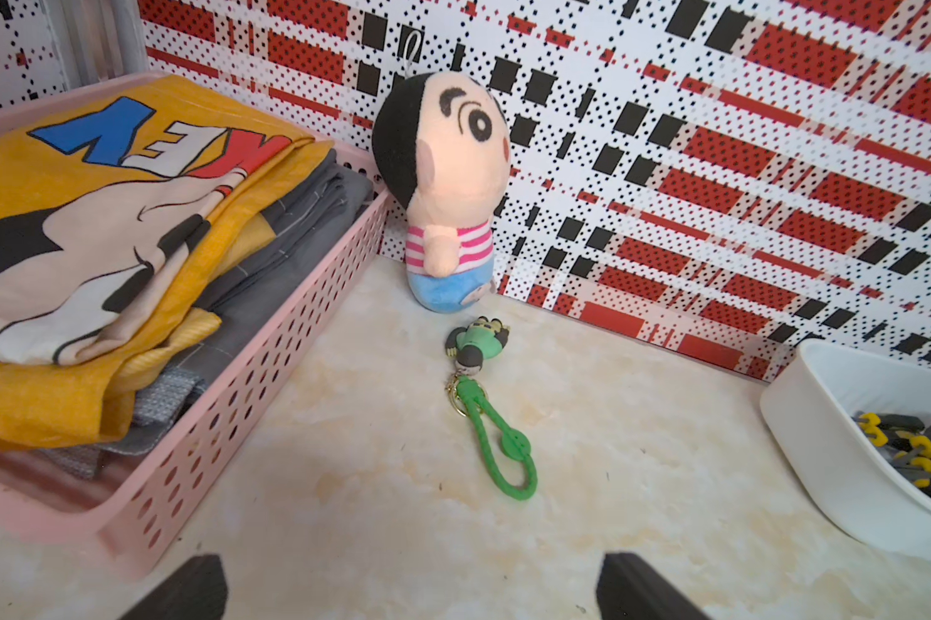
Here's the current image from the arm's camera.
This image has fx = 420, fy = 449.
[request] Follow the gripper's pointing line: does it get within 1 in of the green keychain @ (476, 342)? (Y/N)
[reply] N.
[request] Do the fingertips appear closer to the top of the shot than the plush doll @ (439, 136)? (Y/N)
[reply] N.
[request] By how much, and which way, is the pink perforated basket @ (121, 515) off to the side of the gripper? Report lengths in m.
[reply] 0.106 m left.
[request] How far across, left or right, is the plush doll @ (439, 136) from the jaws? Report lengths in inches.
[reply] 0.8 in right.
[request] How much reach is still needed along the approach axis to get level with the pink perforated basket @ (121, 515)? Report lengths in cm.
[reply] 4.8 cm.
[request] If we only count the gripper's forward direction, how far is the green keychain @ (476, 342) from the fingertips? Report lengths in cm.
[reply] 24.0 cm.
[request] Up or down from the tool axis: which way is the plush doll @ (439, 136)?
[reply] Up.
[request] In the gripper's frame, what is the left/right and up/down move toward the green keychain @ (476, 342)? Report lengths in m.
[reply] 0.054 m right; 0.071 m down.
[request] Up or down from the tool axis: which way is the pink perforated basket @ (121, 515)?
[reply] Down.
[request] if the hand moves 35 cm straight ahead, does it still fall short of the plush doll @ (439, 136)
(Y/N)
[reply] N.
